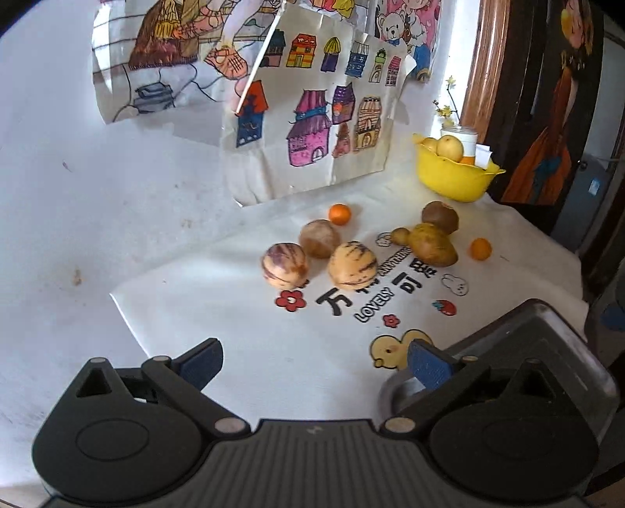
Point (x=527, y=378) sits 6.8cm from the camera.
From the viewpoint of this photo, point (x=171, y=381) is 7.9cm away.
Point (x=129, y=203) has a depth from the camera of 24.9cm.
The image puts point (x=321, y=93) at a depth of 34.4cm.
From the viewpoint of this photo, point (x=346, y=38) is 30.3cm away.
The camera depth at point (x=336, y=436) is 5.5cm.
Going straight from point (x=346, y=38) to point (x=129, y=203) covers 34.9cm.
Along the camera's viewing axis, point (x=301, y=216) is 42.7cm out.
